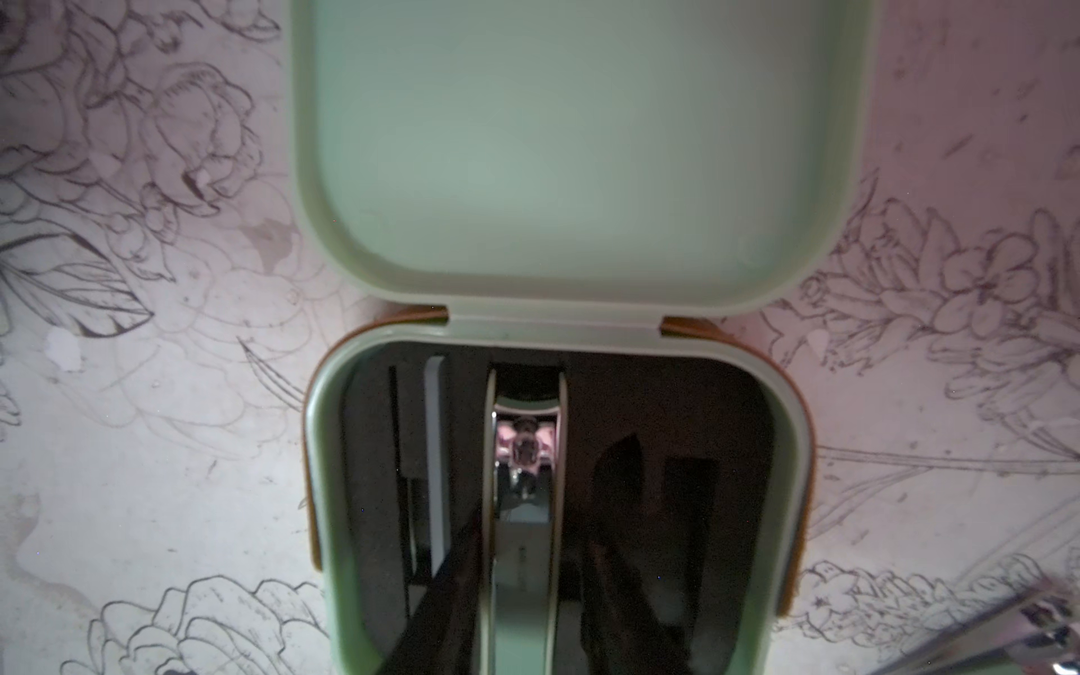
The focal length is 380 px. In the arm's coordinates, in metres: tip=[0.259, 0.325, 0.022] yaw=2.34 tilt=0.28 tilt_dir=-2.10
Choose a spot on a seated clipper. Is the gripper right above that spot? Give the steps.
Seated clipper: pixel (527, 468)
Going straight down, the gripper lands at: (534, 545)
Offset right in the picture ~ -0.001 m
Offset up in the picture ~ 0.025 m
Picture right, in the arm's axes = (cos(yaw), sin(yaw)) = (cos(2.34), sin(2.34)) = (-0.696, 0.718)
Picture up, in the arm's axes = (-sin(yaw), cos(yaw)) = (-0.718, -0.696)
Move = offset right * picture right + offset up * picture up = -0.001 * (-0.696, 0.718) + 0.025 * (-0.718, -0.696) = (-0.017, -0.018) m
Target = tip + move = (0.259, 0.325) + (-0.017, -0.018) = (0.242, 0.307) m
Length of the move = sqrt((-0.017)**2 + (-0.018)**2) = 0.025 m
Lined up (within 0.02 m)? 0.025 >= 0.02, so no
